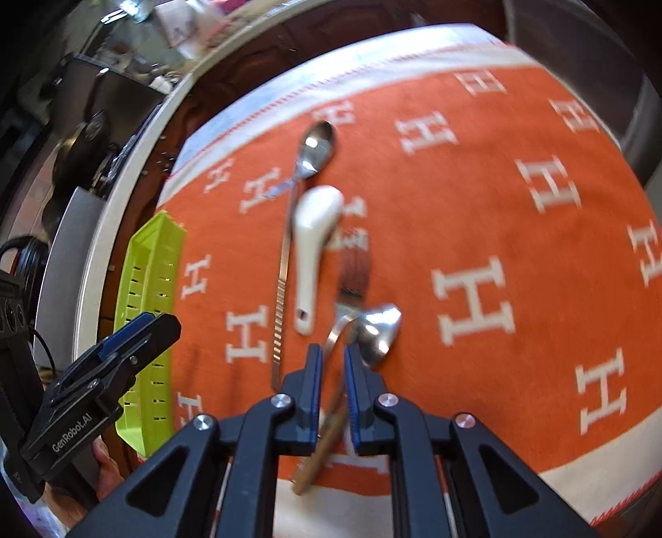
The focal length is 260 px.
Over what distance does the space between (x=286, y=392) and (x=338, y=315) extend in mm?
86

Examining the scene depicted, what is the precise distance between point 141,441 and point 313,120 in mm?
443

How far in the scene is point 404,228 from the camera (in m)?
0.166

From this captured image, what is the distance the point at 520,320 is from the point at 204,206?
13.83 inches

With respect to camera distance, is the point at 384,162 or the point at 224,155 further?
the point at 224,155

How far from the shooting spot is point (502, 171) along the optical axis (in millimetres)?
142

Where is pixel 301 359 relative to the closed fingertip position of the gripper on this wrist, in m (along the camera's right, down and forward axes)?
(-0.022, 0.016, 0.042)

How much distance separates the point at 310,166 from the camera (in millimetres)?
215

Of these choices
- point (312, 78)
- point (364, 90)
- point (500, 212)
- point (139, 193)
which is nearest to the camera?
point (500, 212)

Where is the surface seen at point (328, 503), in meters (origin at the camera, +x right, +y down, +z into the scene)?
(-0.002, 0.154, 0.130)

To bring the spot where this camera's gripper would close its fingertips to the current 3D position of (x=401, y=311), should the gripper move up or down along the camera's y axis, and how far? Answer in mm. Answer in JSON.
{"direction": "up", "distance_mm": 21}

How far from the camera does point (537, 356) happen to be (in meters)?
0.106

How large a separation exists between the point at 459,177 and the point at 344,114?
0.149 m

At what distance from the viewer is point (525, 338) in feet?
0.370

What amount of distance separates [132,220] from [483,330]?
22.82 inches

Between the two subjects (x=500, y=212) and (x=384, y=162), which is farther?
(x=384, y=162)

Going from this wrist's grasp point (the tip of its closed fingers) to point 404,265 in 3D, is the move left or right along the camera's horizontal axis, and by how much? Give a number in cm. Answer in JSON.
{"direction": "right", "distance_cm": 4.6}

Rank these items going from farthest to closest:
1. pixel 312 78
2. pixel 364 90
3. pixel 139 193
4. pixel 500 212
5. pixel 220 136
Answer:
pixel 139 193, pixel 220 136, pixel 312 78, pixel 364 90, pixel 500 212

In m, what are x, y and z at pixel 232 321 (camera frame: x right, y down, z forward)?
(-0.088, 0.032, 0.211)

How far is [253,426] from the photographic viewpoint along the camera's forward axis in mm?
64

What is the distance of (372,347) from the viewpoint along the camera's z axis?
0.478ft

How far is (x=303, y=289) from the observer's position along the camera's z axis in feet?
0.584

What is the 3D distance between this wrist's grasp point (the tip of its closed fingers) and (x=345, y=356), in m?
0.019

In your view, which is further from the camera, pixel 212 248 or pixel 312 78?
pixel 312 78

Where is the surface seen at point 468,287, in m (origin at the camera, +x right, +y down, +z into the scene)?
(0.083, 0.001, 0.137)

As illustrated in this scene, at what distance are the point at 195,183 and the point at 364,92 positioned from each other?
0.276 m

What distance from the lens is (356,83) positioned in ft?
0.788
